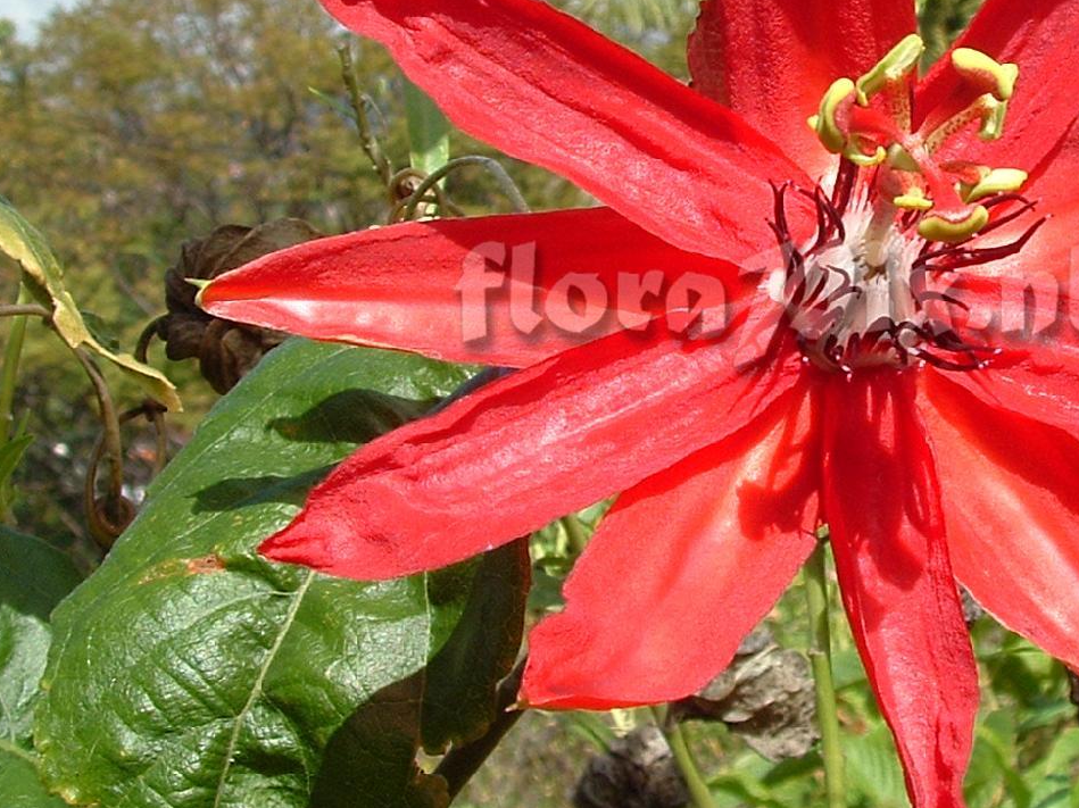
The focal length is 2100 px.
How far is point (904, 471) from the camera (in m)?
0.18
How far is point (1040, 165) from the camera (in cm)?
17.9
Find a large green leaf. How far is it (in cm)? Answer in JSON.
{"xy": [260, 660], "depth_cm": 15.4}
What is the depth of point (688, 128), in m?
0.18
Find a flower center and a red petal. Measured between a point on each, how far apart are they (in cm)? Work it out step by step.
Flower center: pixel (897, 222), depth ~ 19.3 cm
Red petal: pixel (906, 615), depth ~ 16.7 cm
Offset across the image ~ 3.2 cm
Depth offset = 19.3 - 16.7 = 2.6 cm
Distance = sqrt(offset across the image**2 + depth offset**2) = sqrt(3.2**2 + 2.6**2) = 4.1 cm
